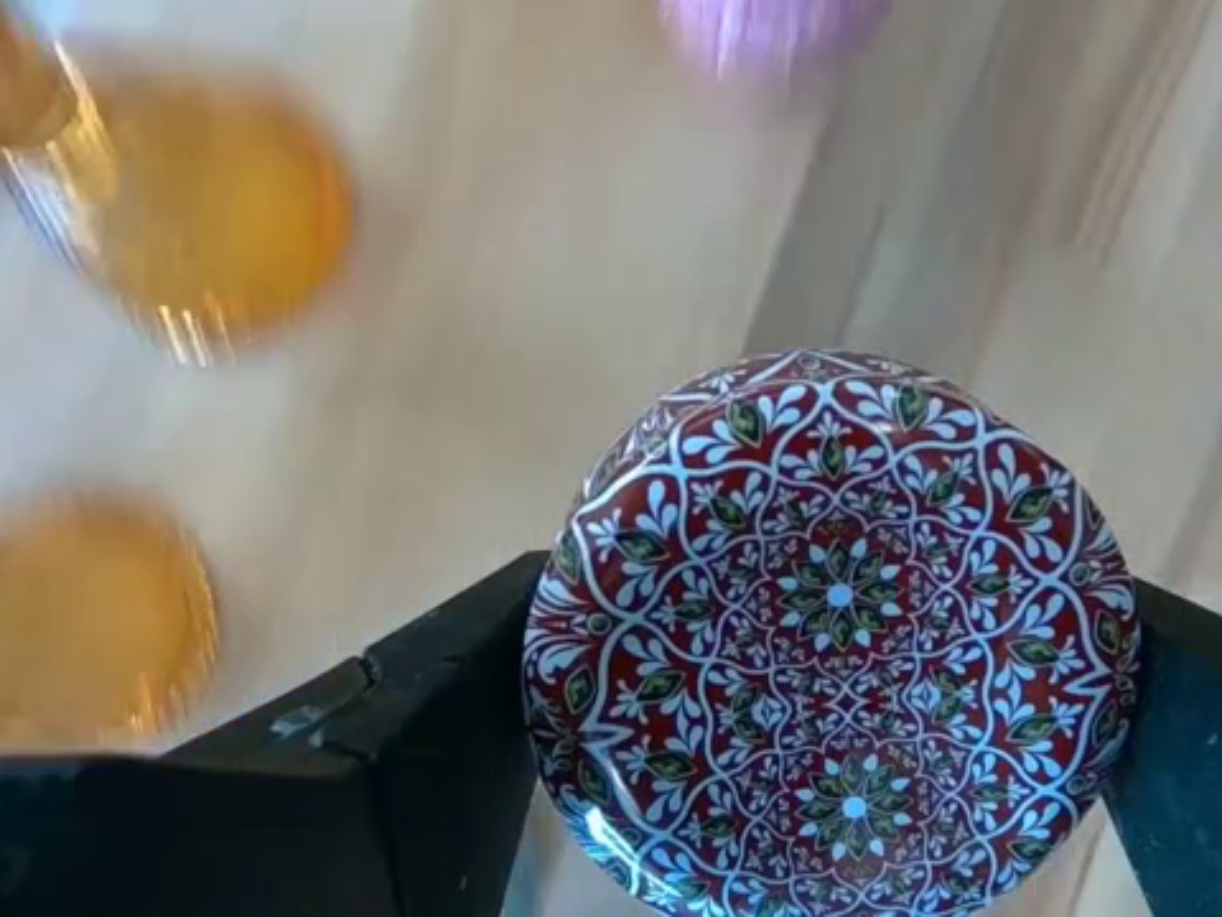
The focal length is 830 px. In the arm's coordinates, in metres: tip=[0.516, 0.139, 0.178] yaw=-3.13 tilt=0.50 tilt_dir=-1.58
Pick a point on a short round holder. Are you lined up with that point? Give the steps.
Short round holder: pixel (836, 625)
Spot straight below the gripper: (809, 611)
Gap right in the image ≈ 0.000 m
Gap up in the image ≈ -0.001 m
Image right, in the arm's axes = (cos(yaw), sin(yaw)) = (cos(-3.13), sin(-3.13)) = (-1.000, -0.012)
Image up, in the arm's axes = (-sin(yaw), cos(yaw)) = (0.012, -1.000)
Move = gap right × image right + gap up × image up = 0.000 × (-1.000, -0.012) + (-0.001) × (0.012, -1.000) = (0.000, 0.001) m
Goal = tip + move = (0.516, 0.139) + (0.000, 0.001) = (0.516, 0.140) m
Length of the move = √(0.000² + 0.001²) = 0.001 m
Lined up (within 0.02 m)? 0.001 < 0.02, so yes
